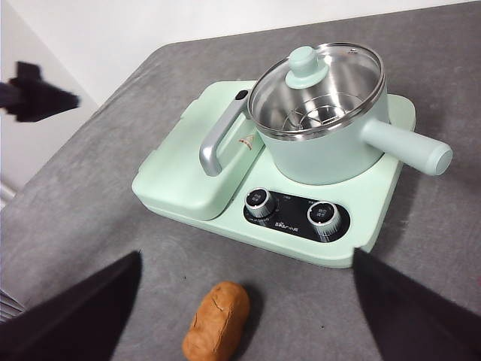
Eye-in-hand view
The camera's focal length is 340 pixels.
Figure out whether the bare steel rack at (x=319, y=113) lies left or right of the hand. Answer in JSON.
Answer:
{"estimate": "right"}
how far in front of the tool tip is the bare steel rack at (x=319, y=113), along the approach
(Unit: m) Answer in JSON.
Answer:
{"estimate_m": 0.278}
